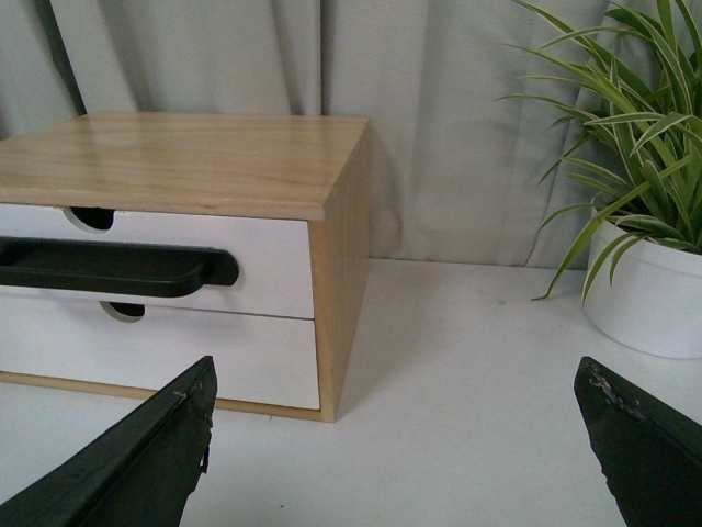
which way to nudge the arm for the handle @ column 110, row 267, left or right left
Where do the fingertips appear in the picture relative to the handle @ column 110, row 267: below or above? below
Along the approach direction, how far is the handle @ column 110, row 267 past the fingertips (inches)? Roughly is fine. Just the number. 8
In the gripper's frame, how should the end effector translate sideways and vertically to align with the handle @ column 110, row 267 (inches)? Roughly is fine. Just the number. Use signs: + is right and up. -7, -3
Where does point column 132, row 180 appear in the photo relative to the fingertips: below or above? above
